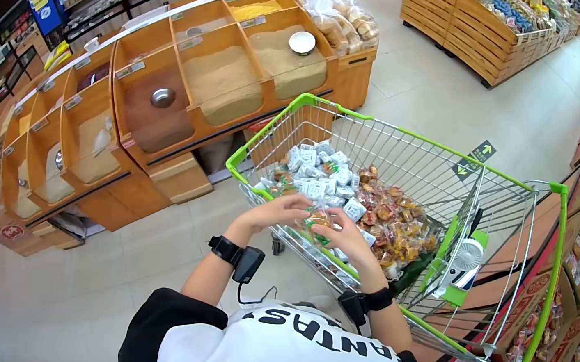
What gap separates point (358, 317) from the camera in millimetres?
392

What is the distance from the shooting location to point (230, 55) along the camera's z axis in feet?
4.026

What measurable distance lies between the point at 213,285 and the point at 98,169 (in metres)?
1.114

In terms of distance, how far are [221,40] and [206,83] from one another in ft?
0.924

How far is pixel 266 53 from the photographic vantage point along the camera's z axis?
1210 millimetres

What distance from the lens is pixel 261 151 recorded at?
1.310m

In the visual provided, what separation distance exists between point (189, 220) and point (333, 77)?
1.225 meters

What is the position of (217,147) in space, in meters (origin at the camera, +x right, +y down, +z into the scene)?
(-0.471, -0.212, 1.584)

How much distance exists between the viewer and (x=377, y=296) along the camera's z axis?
0.383 m

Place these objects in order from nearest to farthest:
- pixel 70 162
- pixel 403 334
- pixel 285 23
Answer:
1. pixel 403 334
2. pixel 70 162
3. pixel 285 23

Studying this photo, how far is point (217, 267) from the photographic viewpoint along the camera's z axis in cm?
40.5

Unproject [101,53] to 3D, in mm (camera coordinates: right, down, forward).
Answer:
(-1254, -778, 1148)

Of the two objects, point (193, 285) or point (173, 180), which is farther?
point (173, 180)

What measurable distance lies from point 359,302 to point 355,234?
0.126 metres

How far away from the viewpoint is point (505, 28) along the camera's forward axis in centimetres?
127.2

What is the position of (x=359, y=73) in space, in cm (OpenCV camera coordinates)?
(45.2, -68.5, 146.7)

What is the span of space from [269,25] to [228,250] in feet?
4.337

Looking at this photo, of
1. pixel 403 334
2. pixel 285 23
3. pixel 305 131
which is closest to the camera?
pixel 403 334

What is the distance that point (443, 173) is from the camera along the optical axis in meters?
0.733

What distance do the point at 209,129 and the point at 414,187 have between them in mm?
981

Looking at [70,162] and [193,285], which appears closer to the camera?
[193,285]

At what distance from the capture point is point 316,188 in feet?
2.713

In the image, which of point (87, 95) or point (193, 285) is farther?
point (87, 95)
